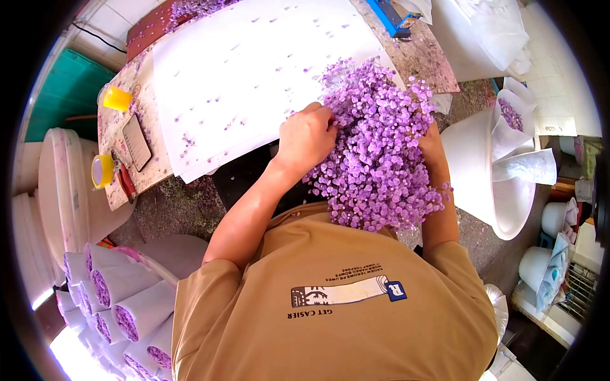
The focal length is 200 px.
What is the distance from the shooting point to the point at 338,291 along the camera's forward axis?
0.215 metres

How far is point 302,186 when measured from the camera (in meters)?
0.387

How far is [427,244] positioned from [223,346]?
1.351ft

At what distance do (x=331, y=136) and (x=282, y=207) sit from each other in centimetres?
16.9

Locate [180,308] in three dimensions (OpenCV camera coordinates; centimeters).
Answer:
(-21.1, 17.8, 22.3)

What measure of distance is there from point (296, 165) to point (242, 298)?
194mm

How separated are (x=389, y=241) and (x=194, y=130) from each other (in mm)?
467

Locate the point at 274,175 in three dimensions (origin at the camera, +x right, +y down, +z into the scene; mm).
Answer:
(-54, -33, 283)

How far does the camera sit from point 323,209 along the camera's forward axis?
0.373 meters

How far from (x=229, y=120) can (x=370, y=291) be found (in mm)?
414

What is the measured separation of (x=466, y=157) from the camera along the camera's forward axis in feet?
2.954

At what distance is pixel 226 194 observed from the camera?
0.482 meters

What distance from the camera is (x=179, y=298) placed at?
9.59 inches

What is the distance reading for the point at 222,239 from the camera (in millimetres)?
290

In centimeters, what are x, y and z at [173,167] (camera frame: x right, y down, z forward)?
(-33.2, -7.4, 38.1)

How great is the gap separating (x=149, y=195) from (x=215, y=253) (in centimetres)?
116.9

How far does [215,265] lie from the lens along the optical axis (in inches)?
10.72

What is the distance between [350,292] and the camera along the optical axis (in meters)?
0.212
